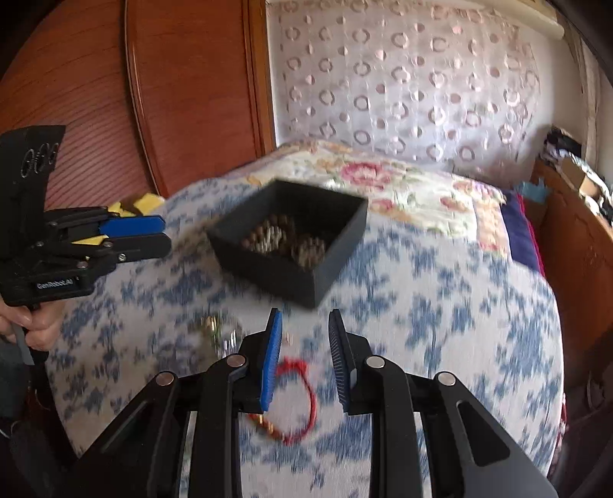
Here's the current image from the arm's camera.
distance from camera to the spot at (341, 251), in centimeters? Its depth is about 21.8 cm.
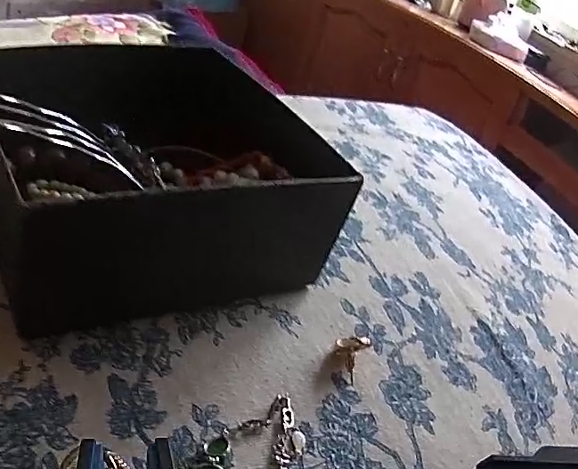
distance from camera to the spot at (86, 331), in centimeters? Its depth is about 17.8 cm.
